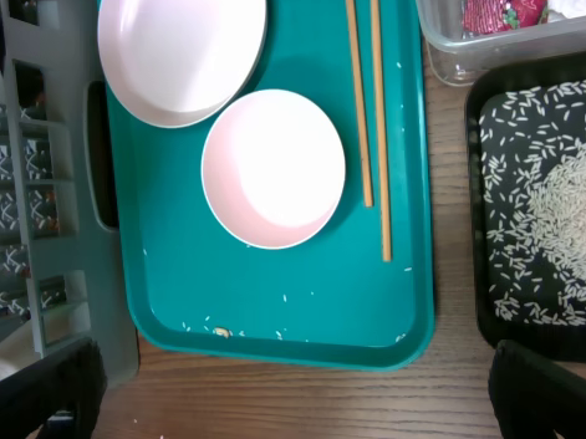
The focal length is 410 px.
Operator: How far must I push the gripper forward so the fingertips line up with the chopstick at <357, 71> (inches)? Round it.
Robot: 10in
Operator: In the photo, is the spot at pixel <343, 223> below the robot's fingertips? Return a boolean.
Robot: False
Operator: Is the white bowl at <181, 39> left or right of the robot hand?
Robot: Left
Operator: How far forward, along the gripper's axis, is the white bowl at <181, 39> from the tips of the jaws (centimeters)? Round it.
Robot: 34cm
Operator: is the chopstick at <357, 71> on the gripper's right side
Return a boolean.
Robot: True
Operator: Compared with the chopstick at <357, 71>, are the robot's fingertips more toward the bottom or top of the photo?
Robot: Bottom
